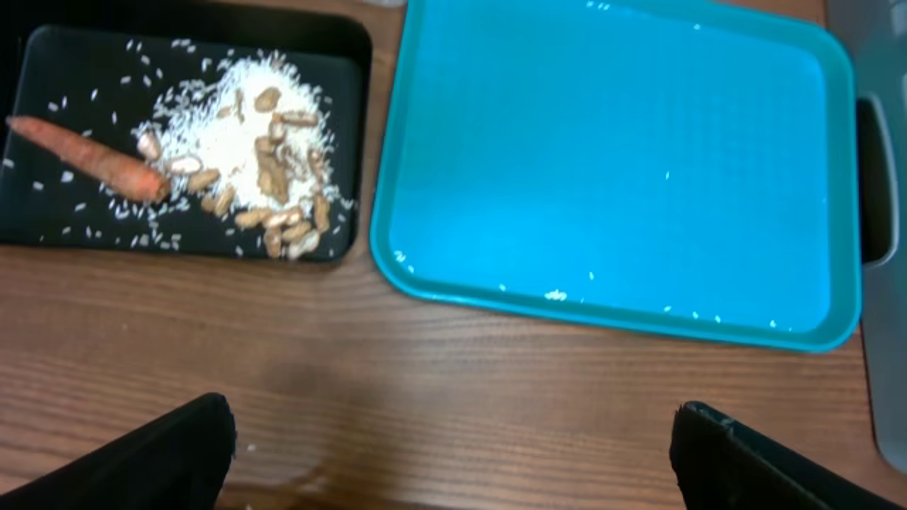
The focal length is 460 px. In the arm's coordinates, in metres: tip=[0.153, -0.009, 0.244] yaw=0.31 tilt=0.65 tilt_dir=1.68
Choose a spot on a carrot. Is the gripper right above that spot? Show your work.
Carrot: pixel (131, 177)
Where the gripper would land: (401, 361)
Gap right in the picture ≈ -0.185 m
Gap up in the picture ≈ 0.120 m
Picture right, in the arm's axes = (cos(yaw), sin(yaw)) = (cos(0.31), sin(0.31)) = (0.952, 0.305)
Picture up, in the arm's axes = (-sin(yaw), cos(yaw)) = (-0.305, 0.952)
Move = gap right × picture right + gap up × picture up = -0.185 × (0.952, 0.305) + 0.120 × (-0.305, 0.952) = (-0.213, 0.058) m
Target = tip + move = (0.153, -0.009) + (-0.213, 0.058) = (-0.060, 0.049) m
Distance to move = √((-0.213)² + 0.058²) = 0.221 m
Lined up (within 0.02 m)? 0.221 ≥ 0.02, so no
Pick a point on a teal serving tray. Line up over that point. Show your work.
Teal serving tray: pixel (618, 176)
Where the gripper would land: (401, 361)
Gap right in the picture ≈ 0.177 m
Gap up in the picture ≈ 0.153 m
Picture right, in the arm's axes = (cos(yaw), sin(yaw)) = (cos(0.31), sin(0.31)) = (0.952, 0.305)
Picture up, in the arm's axes = (-sin(yaw), cos(yaw)) = (-0.305, 0.952)
Move = gap right × picture right + gap up × picture up = 0.177 × (0.952, 0.305) + 0.153 × (-0.305, 0.952) = (0.122, 0.200) m
Target = tip + move = (0.153, -0.009) + (0.122, 0.200) = (0.275, 0.191) m
Distance to move = √(0.122² + 0.200²) = 0.234 m
Lined up to begin with (within 0.02 m)? 0.234 ≥ 0.02, so no
